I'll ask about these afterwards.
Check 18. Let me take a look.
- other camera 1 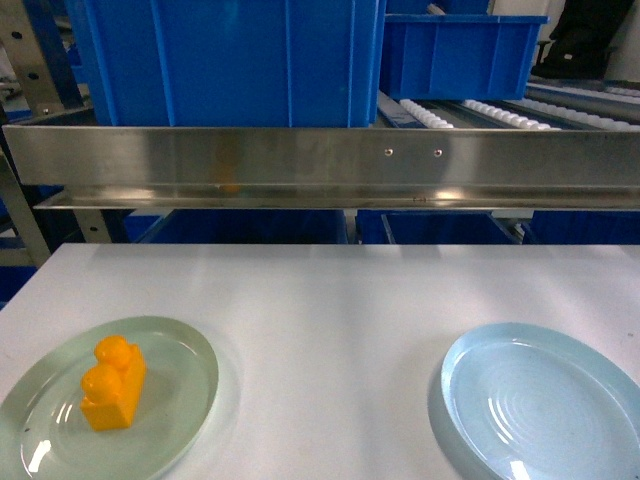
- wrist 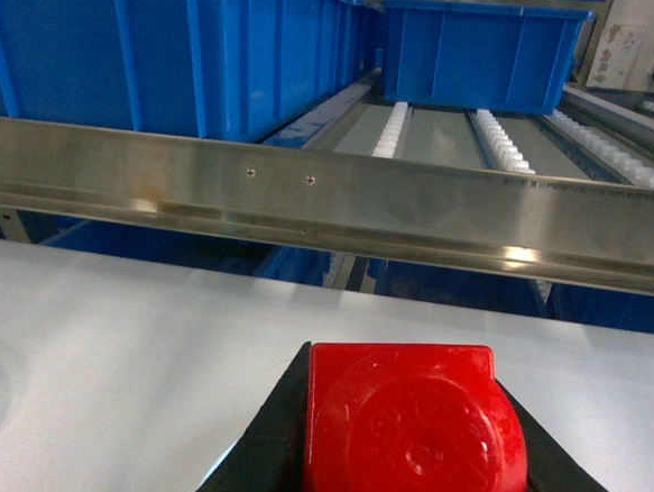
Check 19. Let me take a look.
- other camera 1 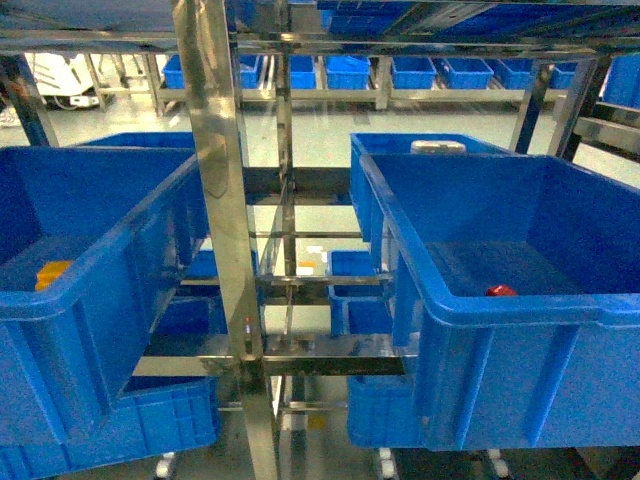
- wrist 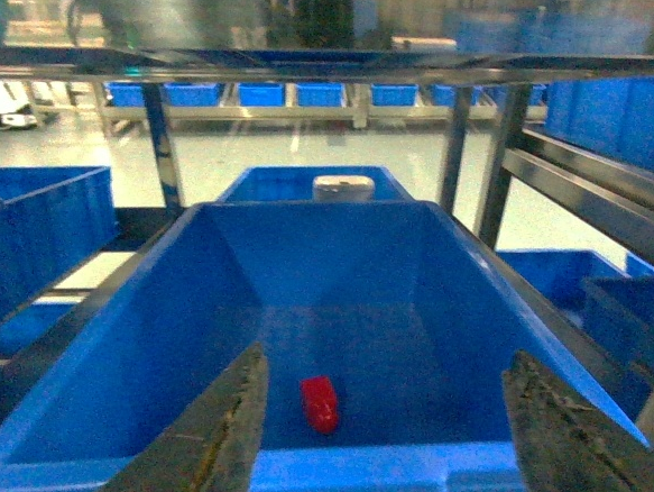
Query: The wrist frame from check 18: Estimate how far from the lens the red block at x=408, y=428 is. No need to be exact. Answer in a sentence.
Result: The camera is 6 cm from the red block at x=408, y=428.
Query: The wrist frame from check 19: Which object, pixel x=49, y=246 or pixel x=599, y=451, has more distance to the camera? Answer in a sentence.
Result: It's pixel x=49, y=246.
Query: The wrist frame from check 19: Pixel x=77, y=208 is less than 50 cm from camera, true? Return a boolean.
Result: False
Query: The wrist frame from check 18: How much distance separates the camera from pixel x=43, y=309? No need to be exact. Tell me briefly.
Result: 48 cm, roughly.
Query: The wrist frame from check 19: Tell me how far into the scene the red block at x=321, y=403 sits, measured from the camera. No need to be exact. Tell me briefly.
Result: Depth: 46 cm.
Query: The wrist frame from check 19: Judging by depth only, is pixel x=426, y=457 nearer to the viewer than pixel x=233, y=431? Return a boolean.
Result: False
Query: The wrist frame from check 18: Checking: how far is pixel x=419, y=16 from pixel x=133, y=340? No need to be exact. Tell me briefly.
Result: About 68 cm apart.
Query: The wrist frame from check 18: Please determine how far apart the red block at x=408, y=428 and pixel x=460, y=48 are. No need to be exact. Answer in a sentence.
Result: They're about 85 cm apart.
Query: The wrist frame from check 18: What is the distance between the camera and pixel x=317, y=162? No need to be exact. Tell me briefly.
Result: Depth: 40 cm.
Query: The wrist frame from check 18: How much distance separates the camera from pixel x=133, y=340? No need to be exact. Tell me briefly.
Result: About 45 cm from the camera.
